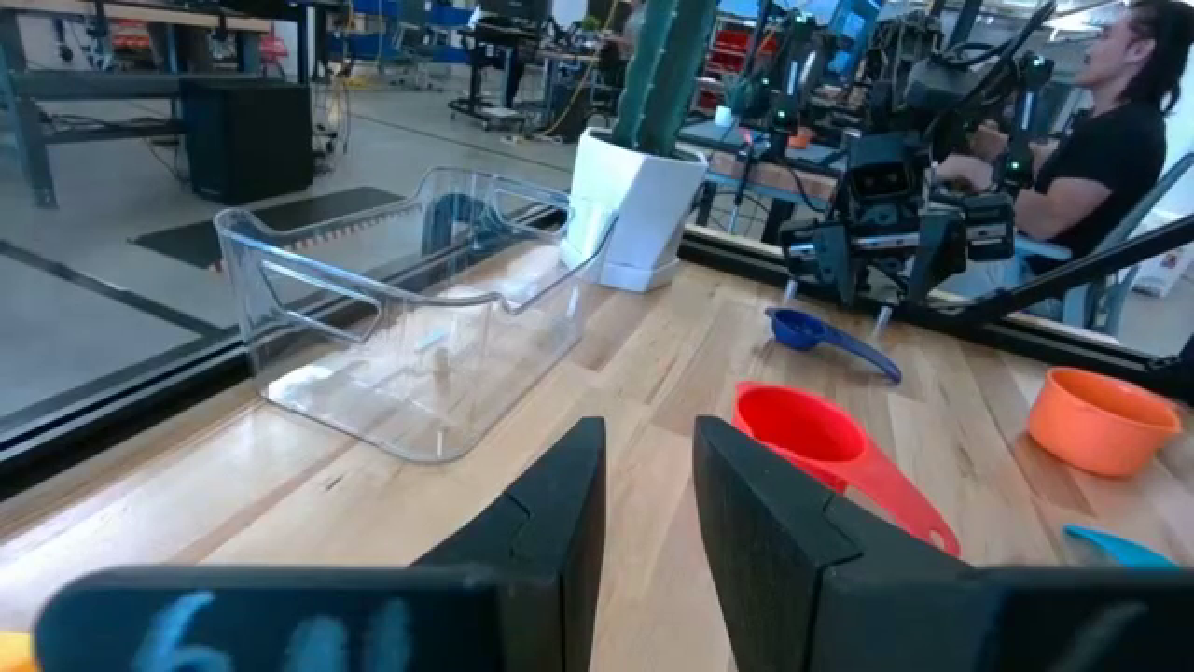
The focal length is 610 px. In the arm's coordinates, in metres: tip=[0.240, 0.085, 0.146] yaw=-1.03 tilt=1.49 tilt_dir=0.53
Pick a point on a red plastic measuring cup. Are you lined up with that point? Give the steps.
Red plastic measuring cup: pixel (786, 417)
Spot straight below the gripper: below the image
Gap right in the image ≈ 0.131 m
Gap up in the image ≈ 0.243 m
Image right, in the arm's axes = (cos(yaw), sin(yaw)) = (cos(-1.03), sin(-1.03)) = (0.515, -0.857)
Image up, in the arm's axes = (-sin(yaw), cos(yaw)) = (0.857, 0.515)
Move = gap right * image right + gap up * image up = 0.131 * (0.515, -0.857) + 0.243 * (0.857, 0.515) = (0.276, 0.013) m
Target = tip + move = (0.240, 0.085) + (0.276, 0.013) = (0.516, 0.098) m
Distance to move = sqrt(0.276^2 + 0.013^2) = 0.276 m
Lined up (within 0.02 m)? 0.276 >= 0.02, so no
